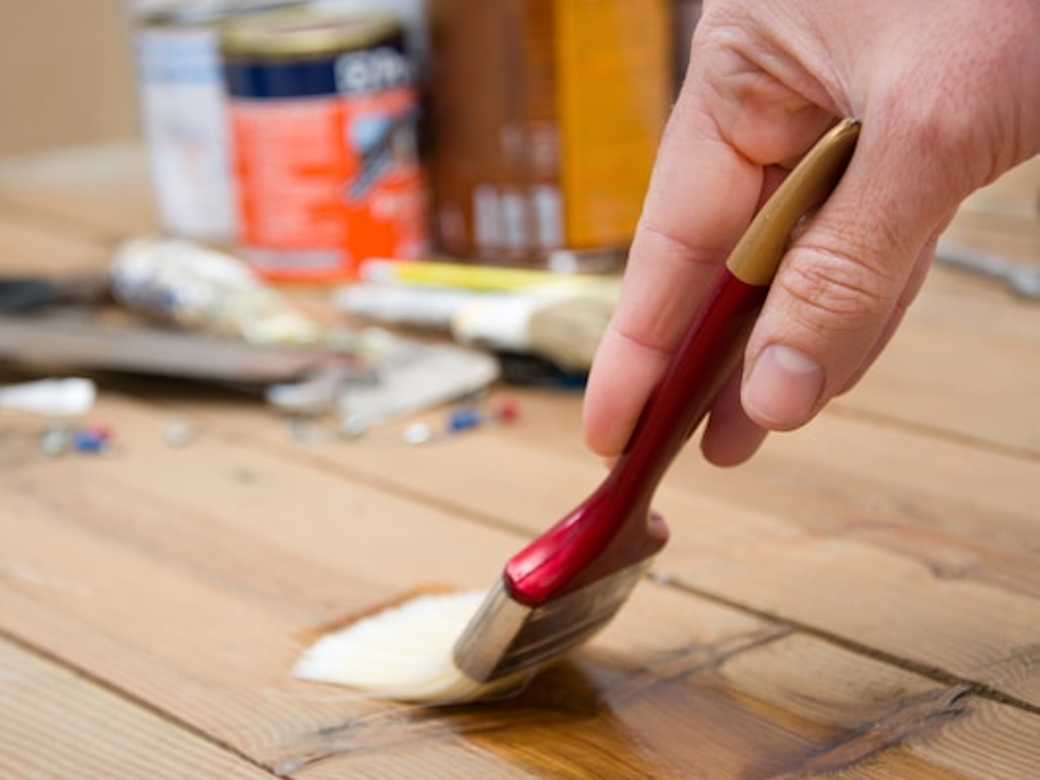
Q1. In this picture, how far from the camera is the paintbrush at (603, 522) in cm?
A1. 64.5

